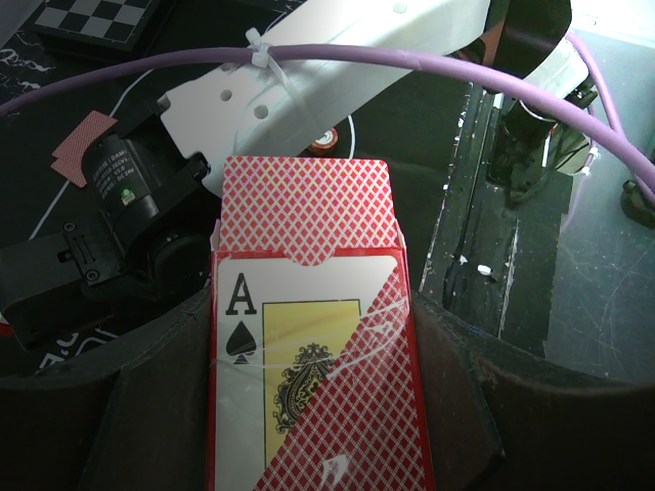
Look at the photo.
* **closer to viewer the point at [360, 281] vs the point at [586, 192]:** the point at [360, 281]
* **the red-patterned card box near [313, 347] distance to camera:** 12 cm
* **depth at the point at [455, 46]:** 24 cm
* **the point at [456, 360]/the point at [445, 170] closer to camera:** the point at [456, 360]
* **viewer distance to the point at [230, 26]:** 64 cm
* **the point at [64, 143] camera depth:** 54 cm
